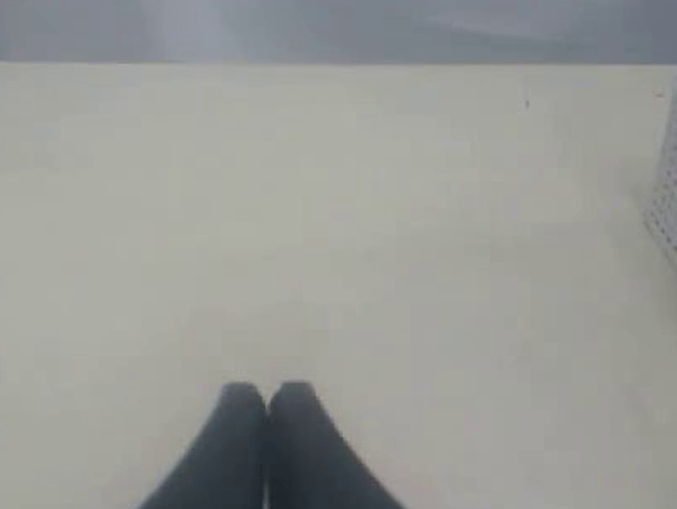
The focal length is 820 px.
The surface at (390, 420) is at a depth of 374mm.
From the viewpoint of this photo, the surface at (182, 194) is 522mm away.
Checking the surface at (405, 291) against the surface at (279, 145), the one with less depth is the surface at (405, 291).
